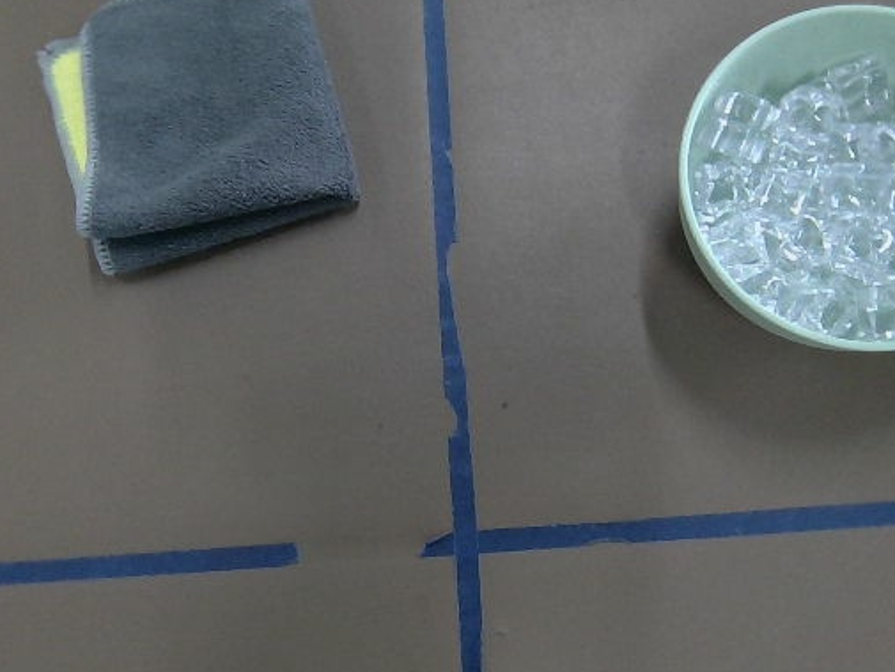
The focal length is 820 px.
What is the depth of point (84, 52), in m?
0.383
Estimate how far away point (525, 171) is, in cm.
37.1
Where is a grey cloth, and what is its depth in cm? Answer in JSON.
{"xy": [215, 126], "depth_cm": 36.9}
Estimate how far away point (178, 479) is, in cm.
35.9
